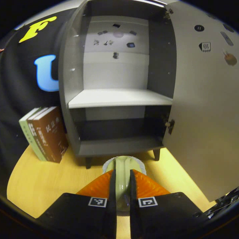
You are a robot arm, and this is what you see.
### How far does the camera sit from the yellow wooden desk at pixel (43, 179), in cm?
Around 31.3 centimetres

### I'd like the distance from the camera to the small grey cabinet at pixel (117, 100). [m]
Around 0.317 metres

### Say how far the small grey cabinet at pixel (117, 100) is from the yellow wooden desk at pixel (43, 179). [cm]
Around 50.7 centimetres

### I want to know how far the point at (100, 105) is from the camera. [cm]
Around 29.5 centimetres

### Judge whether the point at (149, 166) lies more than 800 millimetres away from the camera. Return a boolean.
False

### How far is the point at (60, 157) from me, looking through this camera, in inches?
Around 17.9 inches

